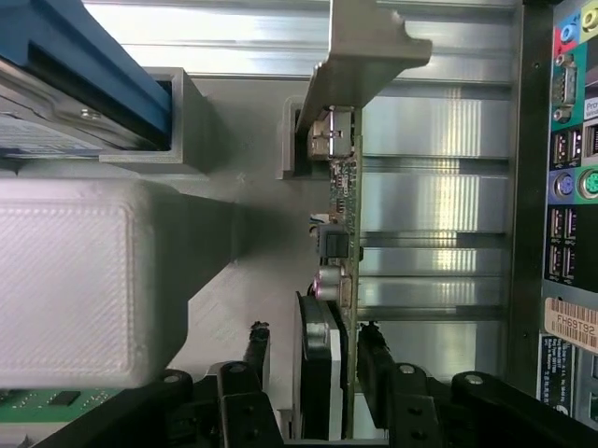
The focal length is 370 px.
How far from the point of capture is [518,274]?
181 millimetres

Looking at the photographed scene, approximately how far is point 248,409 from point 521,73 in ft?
0.627

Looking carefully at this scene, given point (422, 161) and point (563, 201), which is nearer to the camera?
point (563, 201)

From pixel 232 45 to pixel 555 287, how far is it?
7.83 inches

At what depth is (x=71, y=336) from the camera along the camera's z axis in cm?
4.6

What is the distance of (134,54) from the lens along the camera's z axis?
7.38 inches

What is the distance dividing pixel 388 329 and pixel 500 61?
6.08 inches

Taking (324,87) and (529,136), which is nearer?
(324,87)

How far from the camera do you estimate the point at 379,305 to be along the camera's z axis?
0.648 ft

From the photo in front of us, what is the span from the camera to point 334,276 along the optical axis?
0.410 feet

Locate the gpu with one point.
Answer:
[338, 215]

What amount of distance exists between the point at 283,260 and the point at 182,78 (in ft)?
0.313

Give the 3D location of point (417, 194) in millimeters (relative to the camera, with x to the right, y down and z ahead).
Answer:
(63, -18, 195)

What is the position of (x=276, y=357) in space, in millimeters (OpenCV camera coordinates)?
(-11, 67, 191)

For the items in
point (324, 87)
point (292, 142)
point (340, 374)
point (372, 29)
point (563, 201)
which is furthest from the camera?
point (563, 201)

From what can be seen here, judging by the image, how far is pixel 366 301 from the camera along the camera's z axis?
0.197 meters

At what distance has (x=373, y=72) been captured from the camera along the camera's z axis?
75mm

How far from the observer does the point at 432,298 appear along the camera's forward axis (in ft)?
0.648
